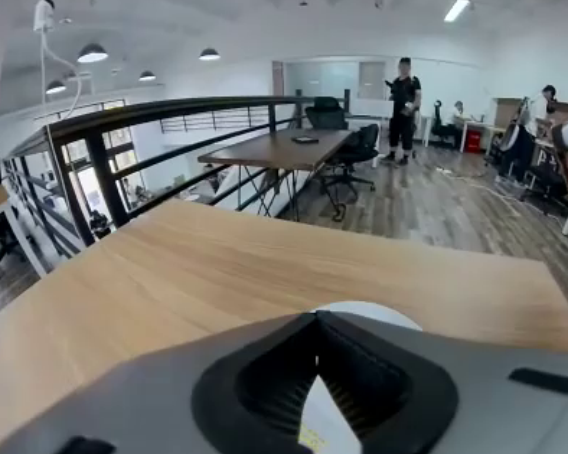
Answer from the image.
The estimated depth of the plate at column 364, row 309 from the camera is 8.6 in.
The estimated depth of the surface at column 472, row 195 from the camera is 81.2 in.
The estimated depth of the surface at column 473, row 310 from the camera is 8.0 in.
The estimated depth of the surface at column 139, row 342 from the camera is 8.3 in.
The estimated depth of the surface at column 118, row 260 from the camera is 13.2 in.
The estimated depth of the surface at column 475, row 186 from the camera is 88.7 in.
